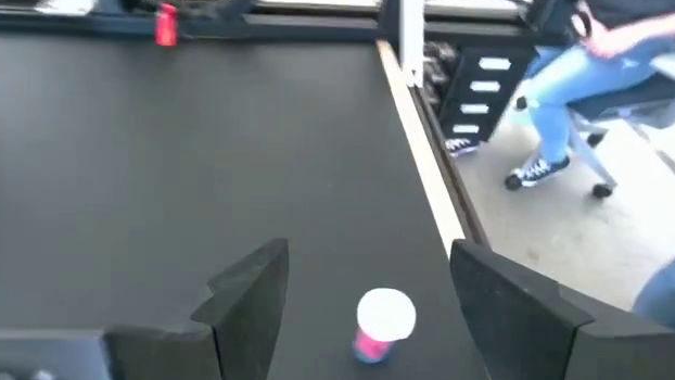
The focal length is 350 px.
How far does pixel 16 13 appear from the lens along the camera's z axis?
427 millimetres

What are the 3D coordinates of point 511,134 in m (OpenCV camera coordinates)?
(0.812, -0.260, 1.628)

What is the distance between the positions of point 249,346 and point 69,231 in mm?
267

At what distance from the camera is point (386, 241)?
285mm

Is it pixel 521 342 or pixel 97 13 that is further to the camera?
pixel 97 13

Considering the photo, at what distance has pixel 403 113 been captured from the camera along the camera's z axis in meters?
0.395

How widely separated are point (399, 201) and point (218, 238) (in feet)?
0.509

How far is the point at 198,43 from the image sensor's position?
447mm

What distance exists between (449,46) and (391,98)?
180 millimetres

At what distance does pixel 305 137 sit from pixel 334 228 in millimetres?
112

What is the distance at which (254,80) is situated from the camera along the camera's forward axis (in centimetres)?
40.8

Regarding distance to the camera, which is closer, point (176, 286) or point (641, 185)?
point (176, 286)

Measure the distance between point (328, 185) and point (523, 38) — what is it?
40.1 cm

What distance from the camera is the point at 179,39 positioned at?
45.0cm

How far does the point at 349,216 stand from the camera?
0.974ft

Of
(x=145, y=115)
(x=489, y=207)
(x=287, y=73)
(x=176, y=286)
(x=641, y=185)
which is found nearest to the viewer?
(x=176, y=286)

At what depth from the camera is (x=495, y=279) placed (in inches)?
3.14

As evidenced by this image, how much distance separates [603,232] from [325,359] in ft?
4.881

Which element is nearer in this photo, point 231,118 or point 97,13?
point 231,118

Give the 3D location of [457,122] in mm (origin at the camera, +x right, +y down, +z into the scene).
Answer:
(208, -118, 609)

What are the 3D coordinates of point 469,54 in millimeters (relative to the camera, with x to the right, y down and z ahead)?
(195, -199, 516)

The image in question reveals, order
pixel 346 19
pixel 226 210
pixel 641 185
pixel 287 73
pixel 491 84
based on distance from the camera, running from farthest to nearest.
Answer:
pixel 641 185, pixel 491 84, pixel 346 19, pixel 287 73, pixel 226 210

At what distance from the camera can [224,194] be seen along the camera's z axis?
30.0 centimetres
